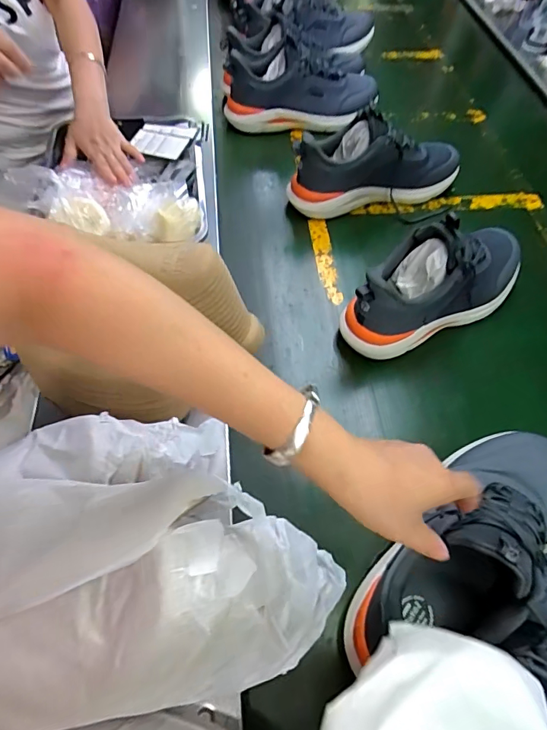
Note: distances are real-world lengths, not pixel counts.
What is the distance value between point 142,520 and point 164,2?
1711 mm

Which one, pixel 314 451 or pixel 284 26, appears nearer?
pixel 314 451

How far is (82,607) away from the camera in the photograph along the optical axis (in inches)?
10.85

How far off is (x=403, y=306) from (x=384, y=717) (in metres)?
0.44

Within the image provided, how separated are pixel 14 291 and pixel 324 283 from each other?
0.56m

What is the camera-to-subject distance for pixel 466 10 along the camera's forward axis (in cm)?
150.4

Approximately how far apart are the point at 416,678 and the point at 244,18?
4.090 ft

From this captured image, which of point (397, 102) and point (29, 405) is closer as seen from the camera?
point (29, 405)

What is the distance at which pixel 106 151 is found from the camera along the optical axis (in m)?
0.73

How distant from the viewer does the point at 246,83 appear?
0.87 m

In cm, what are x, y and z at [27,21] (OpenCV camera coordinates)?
(-42.9, -59.9, 78.0)

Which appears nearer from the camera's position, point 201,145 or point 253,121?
point 201,145

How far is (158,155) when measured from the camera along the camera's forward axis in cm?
74.9

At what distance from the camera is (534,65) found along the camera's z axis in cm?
118.9

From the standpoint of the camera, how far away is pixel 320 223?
0.80 m

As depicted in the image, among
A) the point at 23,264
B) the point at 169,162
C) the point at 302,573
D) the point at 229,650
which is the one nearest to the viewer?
the point at 23,264

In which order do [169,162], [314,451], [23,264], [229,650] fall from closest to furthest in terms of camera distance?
[23,264] → [314,451] → [229,650] → [169,162]

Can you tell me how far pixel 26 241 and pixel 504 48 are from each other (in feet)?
5.63

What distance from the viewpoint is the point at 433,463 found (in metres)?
0.32

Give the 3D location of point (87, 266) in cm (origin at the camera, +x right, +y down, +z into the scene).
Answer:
(-9.4, -5.0, 22.6)

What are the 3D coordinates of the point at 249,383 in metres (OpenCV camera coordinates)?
(-0.014, 0.011, 0.258)

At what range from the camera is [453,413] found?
639mm

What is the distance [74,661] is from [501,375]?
0.61 m
